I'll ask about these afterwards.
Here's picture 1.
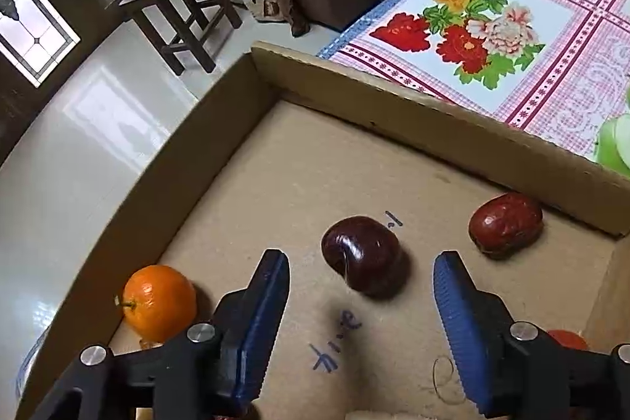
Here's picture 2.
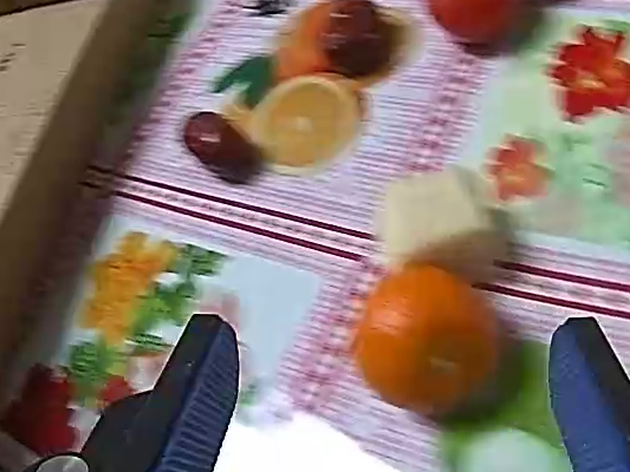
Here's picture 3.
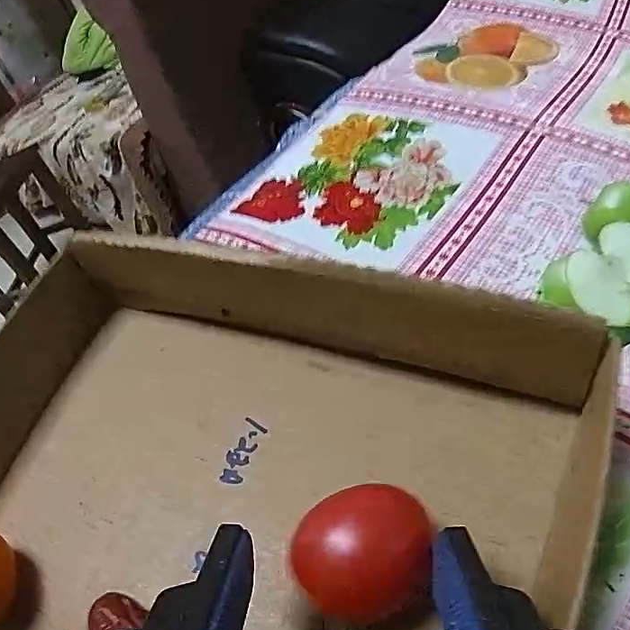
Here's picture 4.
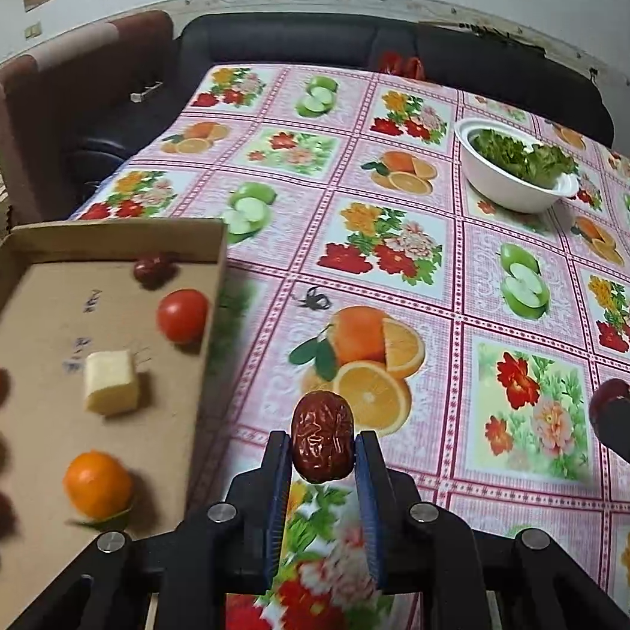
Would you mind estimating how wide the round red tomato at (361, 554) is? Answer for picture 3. Roughly 0.035 metres.
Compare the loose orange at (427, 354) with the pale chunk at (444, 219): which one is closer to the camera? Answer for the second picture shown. Closer: the loose orange
